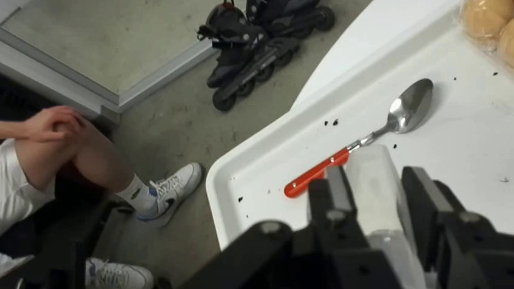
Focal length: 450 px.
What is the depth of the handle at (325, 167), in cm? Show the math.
Actual span: about 8.3 cm
Opposite edges: (286, 194), (348, 152)
Apparent span = sqrt((348 - 286)^2 + (194 - 152)^2) = 75 px
Distance = focal length * actual span / apparent span = 450 * 8.3 / 75 = 49.8 cm
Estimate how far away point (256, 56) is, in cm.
172.8
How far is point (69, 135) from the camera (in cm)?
133.3
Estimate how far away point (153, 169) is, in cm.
193.3
